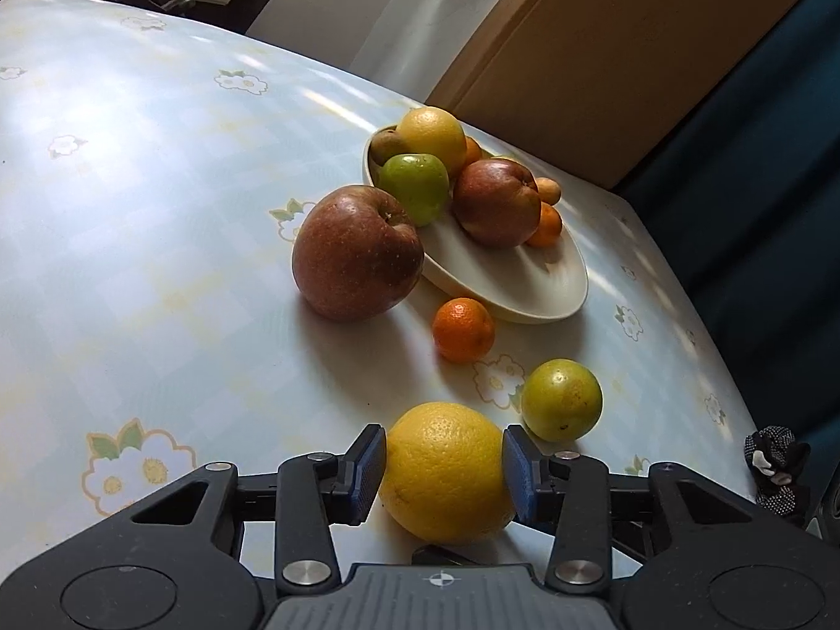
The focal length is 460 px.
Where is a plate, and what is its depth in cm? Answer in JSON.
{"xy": [531, 285], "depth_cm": 34.9}
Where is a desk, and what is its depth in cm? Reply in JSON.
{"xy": [111, 205], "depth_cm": 18.7}
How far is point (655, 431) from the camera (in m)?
0.341
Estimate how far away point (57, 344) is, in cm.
13.9
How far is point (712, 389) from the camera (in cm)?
46.1
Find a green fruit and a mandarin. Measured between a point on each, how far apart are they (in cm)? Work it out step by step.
Green fruit: at (561, 399), depth ≈ 23.9 cm
Mandarin: at (462, 329), depth ≈ 24.3 cm
Offset across the image ≈ 6.5 cm
Depth offset = 24.3 − 23.9 = 0.4 cm
Total distance = √(offset across the image² + depth offset²) = √(6.5² + 0.4²) = 6.5 cm
